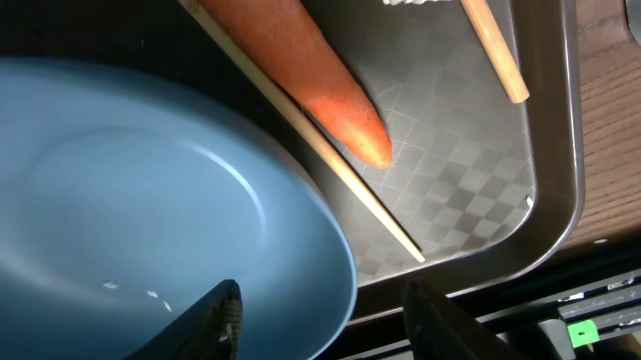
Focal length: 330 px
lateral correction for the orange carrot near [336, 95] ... Right: 0.6 cm
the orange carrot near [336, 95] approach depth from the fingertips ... 6.3 cm
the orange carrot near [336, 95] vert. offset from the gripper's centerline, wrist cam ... Up: 4.5 cm
